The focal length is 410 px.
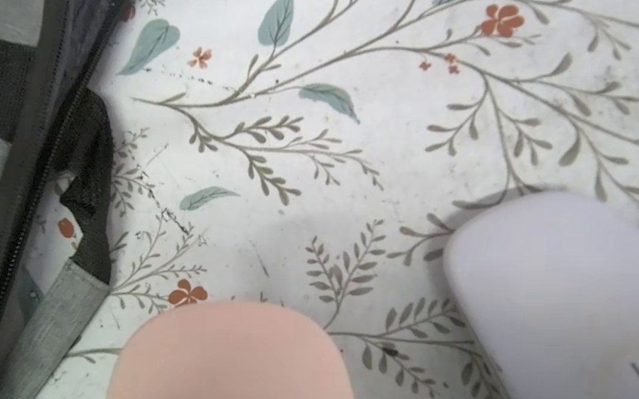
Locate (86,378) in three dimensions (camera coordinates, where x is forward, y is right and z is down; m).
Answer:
(0.135, -0.089, 0.064)

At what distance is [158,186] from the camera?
0.16m

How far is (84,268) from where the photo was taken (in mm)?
145

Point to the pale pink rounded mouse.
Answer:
[230, 388]

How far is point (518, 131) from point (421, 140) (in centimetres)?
3.4

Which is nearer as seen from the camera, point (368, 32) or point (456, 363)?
point (456, 363)

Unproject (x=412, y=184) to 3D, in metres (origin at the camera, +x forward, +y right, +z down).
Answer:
(0.166, 0.033, -0.004)

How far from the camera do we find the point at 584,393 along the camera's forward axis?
0.12 meters

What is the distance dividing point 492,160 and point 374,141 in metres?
0.04

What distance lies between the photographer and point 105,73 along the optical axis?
0.593 feet

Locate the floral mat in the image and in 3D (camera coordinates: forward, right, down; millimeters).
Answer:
(470, 74), at (183, 56, -45)

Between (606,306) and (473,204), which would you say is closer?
(606,306)

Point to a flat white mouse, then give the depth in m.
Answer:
[584, 339], 0.133 m

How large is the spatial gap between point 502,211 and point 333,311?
6.5 cm

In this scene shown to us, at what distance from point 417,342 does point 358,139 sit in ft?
0.25

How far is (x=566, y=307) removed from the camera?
0.14m

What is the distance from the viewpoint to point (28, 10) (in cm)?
15.5

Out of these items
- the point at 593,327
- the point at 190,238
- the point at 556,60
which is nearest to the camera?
the point at 593,327

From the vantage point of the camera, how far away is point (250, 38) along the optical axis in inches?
7.41

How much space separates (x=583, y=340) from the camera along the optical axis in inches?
5.24
